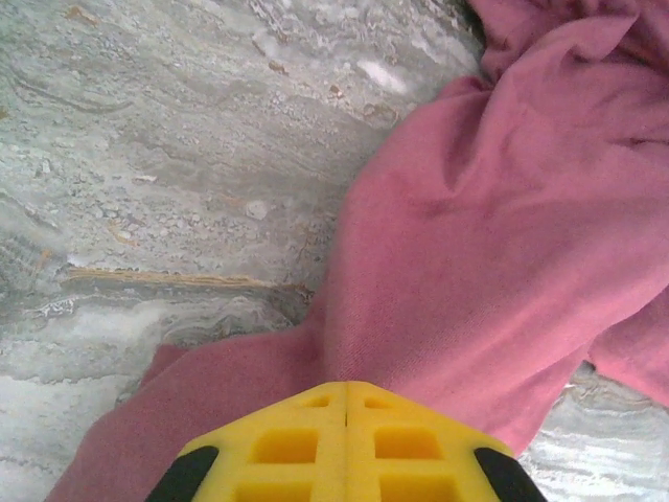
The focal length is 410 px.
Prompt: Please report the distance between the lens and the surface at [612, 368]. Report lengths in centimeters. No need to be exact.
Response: 24 cm

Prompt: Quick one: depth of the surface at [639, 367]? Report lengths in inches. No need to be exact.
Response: 9 in

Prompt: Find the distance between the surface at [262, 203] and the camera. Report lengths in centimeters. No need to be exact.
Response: 21 cm

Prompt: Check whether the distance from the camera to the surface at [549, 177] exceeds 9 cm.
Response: yes

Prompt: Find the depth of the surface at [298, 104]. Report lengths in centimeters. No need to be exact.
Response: 22 cm

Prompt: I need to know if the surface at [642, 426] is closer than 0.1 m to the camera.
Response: no

